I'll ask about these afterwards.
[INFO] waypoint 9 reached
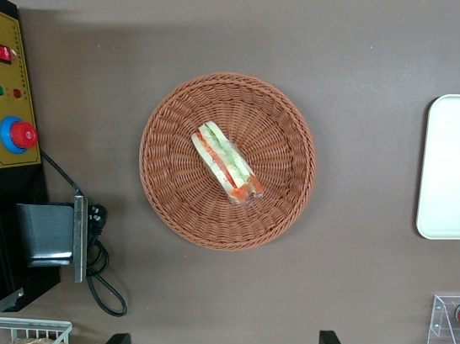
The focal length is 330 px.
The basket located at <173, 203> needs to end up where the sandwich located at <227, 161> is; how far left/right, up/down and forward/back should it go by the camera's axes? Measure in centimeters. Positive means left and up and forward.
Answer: -10.7, +6.2, -8.7
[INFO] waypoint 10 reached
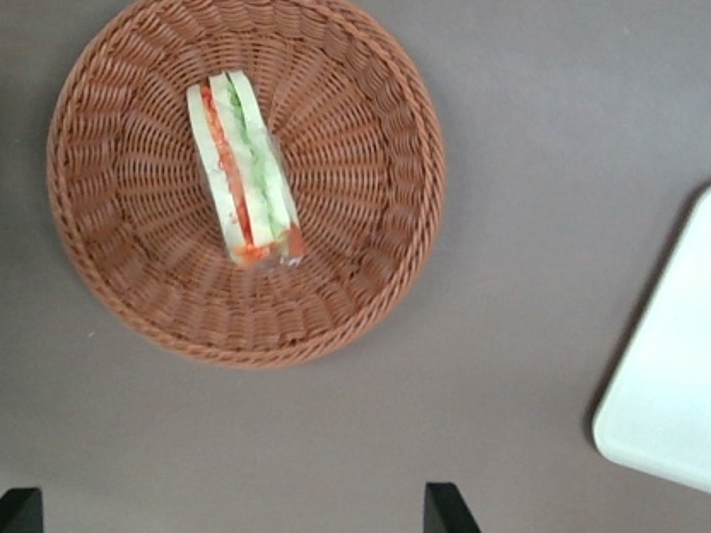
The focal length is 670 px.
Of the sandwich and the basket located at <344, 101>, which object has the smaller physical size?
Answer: sandwich
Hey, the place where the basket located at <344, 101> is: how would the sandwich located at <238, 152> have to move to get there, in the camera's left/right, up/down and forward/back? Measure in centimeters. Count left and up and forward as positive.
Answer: -7.4, +4.7, +6.1
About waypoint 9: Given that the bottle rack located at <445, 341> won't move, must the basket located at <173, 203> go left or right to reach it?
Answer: right
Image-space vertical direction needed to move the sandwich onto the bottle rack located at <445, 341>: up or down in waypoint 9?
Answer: down
